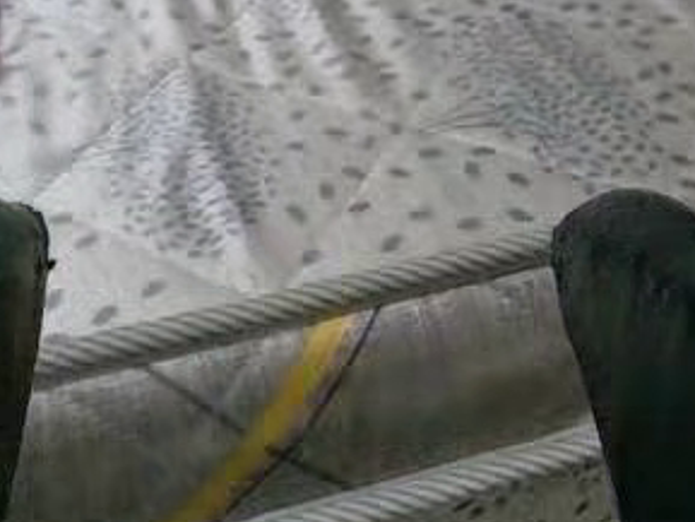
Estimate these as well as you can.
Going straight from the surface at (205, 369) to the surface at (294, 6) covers 19.7 cm.
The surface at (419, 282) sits 32.4 cm from the camera.
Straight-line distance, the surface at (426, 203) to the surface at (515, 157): 4.2 cm.
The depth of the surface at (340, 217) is 34.2 cm.
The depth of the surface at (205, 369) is 30.1 cm.
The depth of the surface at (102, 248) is 32.3 cm.
